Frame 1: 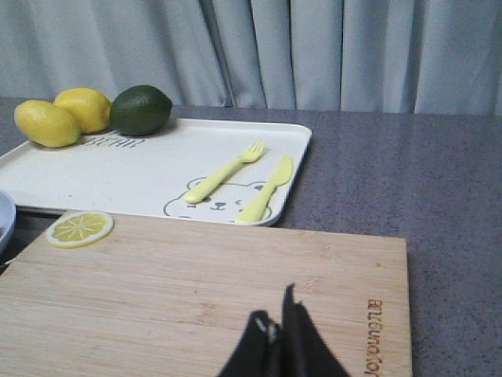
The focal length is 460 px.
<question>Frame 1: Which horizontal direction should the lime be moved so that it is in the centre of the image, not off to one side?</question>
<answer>right</answer>
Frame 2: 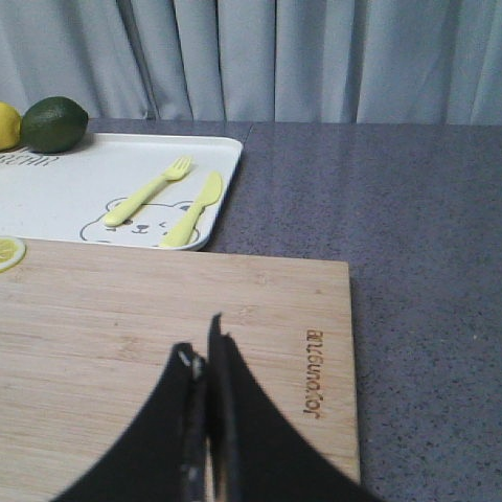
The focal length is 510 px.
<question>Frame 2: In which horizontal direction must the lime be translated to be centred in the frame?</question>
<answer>right</answer>
